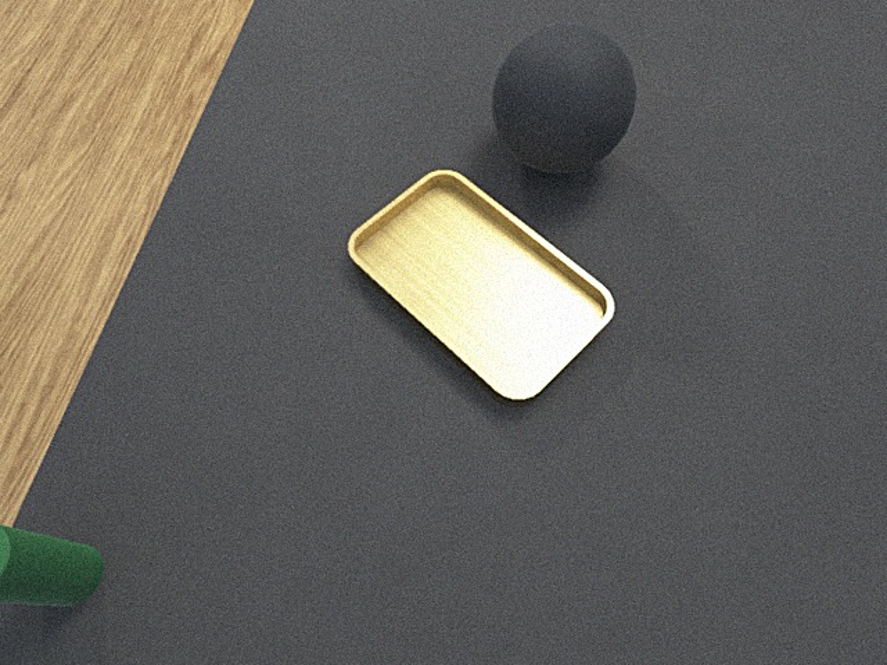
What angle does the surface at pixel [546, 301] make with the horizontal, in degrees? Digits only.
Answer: 0
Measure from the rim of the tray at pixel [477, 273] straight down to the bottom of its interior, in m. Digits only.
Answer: 0.009
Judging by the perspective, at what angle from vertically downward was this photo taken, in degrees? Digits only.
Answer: 26
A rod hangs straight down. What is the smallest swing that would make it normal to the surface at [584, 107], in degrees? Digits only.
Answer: 50
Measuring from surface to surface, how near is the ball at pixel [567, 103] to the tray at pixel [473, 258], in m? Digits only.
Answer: 0.023
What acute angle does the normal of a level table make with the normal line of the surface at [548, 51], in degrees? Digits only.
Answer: 23
